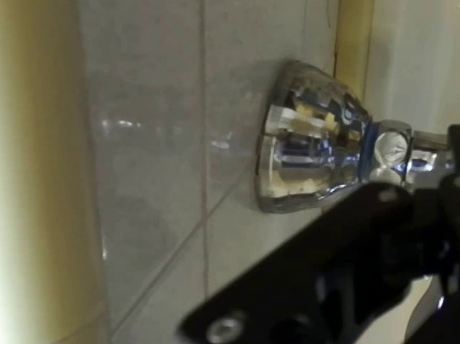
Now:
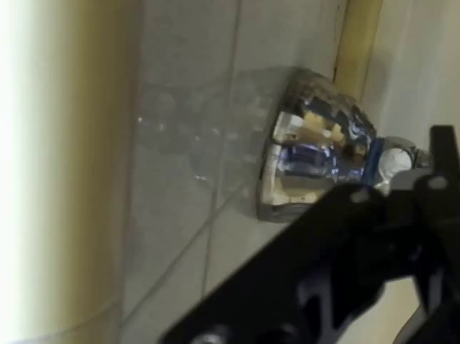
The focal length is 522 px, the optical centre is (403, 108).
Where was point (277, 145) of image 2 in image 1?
[272, 138]
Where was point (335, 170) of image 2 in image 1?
[331, 159]
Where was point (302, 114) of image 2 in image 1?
[294, 106]
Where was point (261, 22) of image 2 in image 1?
[233, 22]
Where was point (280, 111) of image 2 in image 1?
[270, 106]
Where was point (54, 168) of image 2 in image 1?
[12, 196]
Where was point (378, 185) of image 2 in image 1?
[381, 172]
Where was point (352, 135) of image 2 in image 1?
[346, 122]
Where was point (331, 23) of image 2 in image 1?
[322, 9]
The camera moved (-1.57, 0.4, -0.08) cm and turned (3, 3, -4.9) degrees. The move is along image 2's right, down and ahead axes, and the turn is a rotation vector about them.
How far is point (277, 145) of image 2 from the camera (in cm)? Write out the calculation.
Same point in image 1: (272, 138)
Lens distortion: small
Without the rotation = (272, 138) rotated by (-3, -3, 4.9) degrees = (239, 153)
Parallax in x = 239 - 277 = -38 px
Pixels from centre = 239 - 403 = -164 px
Depth = (focal length × move right - pixels from centre × move ahead) / parallax = (522 × (-1.57) - (-164) × (-0.08)) / (-38) = (-819.54 - 13.12) / (-38) = -832.66 / (-38) = 21.9 cm
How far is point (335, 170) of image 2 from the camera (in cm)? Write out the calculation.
Same point in image 1: (331, 159)
Lens distortion: small
Without the rotation = (331, 159) rotated by (-3, -3, 4.9) degrees = (297, 180)
Parallax in x = 297 - 335 = -38 px
Pixels from centre = 297 - 403 = -106 px
Depth = (focal length × move right - pixels from centre × move ahead) / parallax = (522 × (-1.57) - (-106) × (-0.08)) / (-38) = (-819.54 - 8.48) / (-38) = -828.02 / (-38) = 21.8 cm
